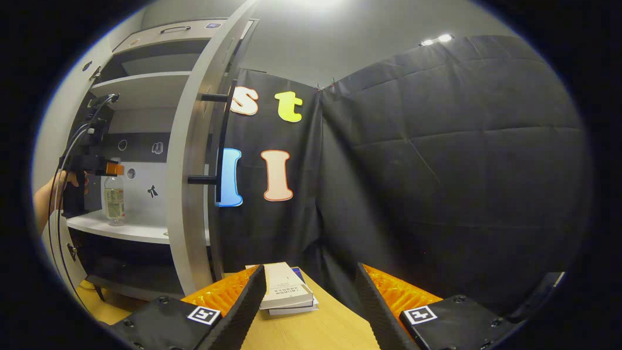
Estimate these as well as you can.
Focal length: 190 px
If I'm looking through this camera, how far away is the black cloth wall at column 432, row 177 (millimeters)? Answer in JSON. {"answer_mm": 633}
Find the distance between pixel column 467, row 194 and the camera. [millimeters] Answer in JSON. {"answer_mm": 505}
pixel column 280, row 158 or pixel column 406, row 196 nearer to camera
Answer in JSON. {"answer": "pixel column 406, row 196"}
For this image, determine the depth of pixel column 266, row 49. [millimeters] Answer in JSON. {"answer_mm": 1144}
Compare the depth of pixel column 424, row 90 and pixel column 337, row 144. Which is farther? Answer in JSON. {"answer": "pixel column 337, row 144"}
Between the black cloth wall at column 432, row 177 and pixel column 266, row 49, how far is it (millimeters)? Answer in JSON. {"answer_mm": 1513}
